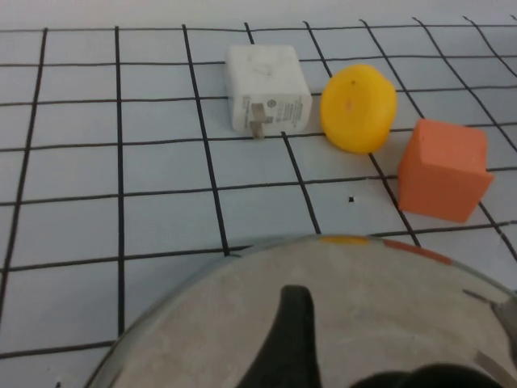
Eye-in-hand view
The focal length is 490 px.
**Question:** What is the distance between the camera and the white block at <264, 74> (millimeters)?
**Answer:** Roughly 291 millimeters.

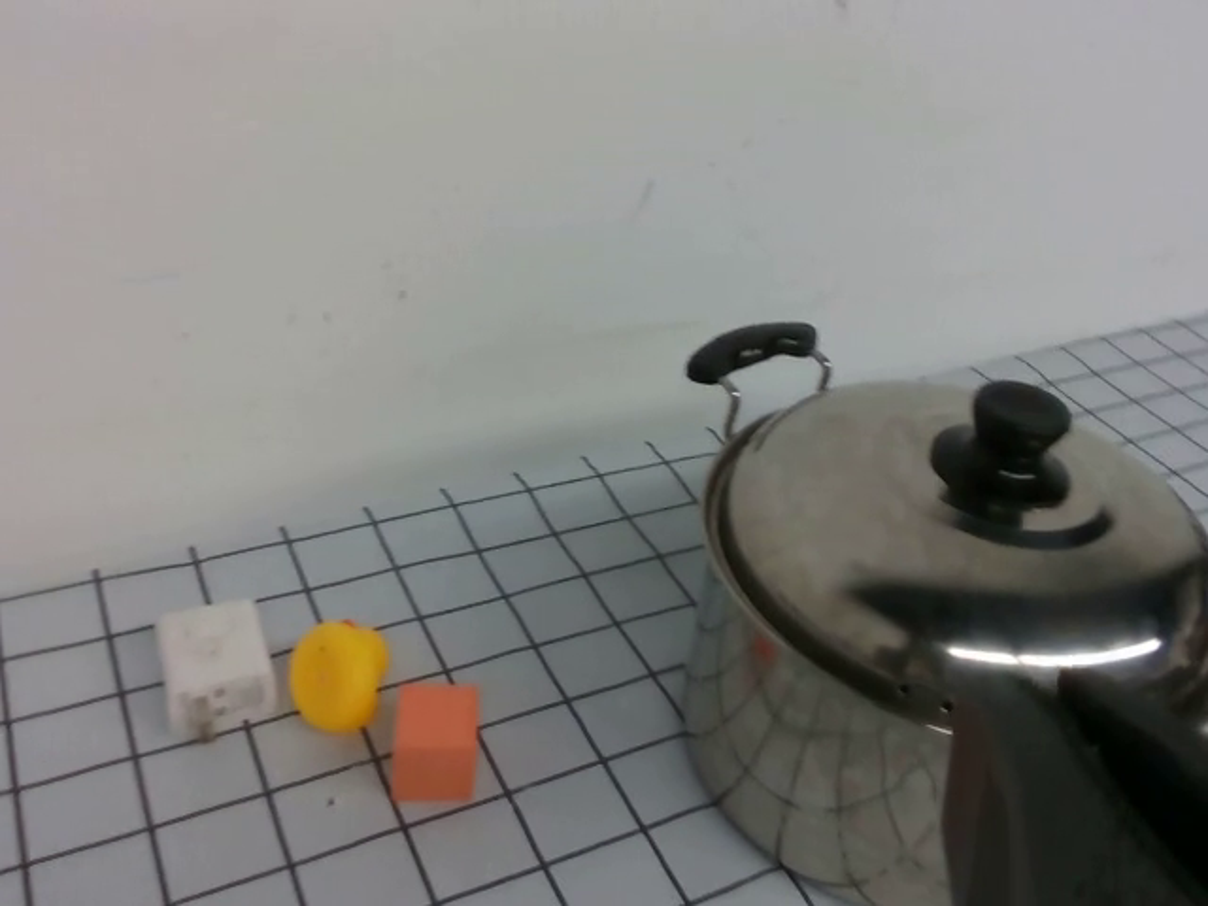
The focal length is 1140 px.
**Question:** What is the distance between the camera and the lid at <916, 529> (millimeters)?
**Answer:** Roughly 438 millimeters.

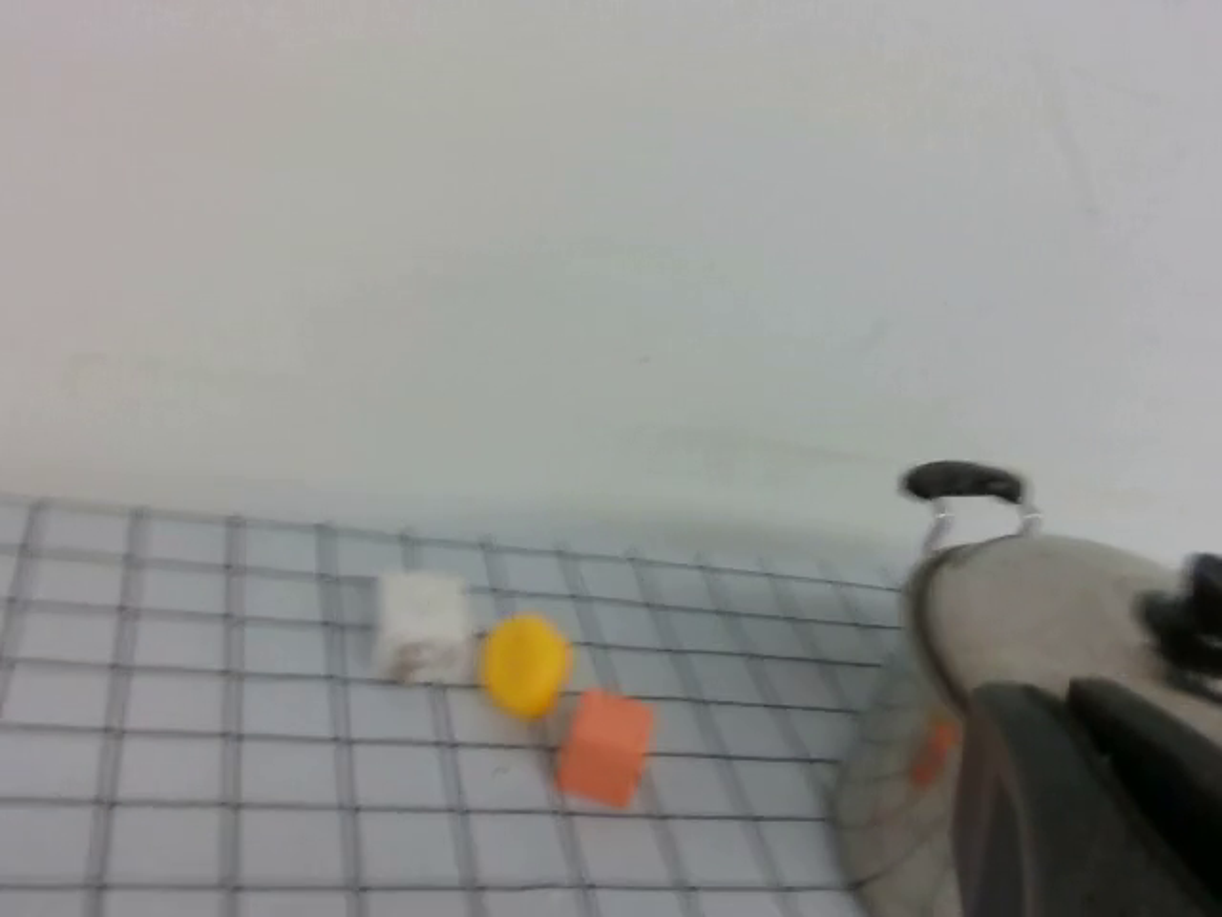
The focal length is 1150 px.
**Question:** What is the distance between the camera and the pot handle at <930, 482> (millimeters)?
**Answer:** Roughly 593 millimeters.

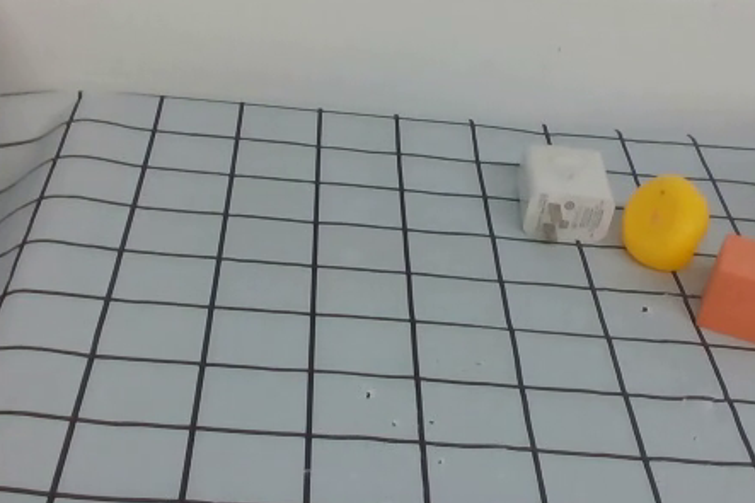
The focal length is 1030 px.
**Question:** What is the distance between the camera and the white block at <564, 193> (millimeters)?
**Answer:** Roughly 554 millimeters.

